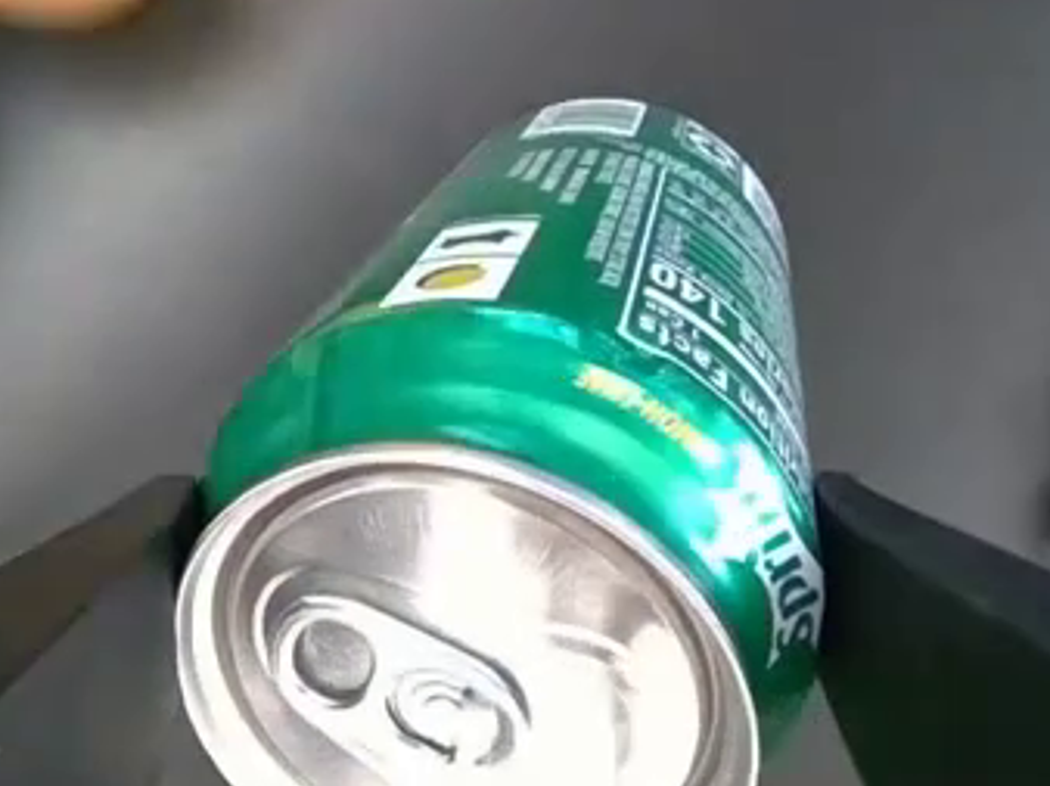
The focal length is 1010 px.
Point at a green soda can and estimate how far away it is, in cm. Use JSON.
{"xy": [563, 445], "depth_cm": 8.2}
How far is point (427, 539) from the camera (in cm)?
8.6
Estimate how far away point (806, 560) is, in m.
0.088
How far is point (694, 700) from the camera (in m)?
0.084
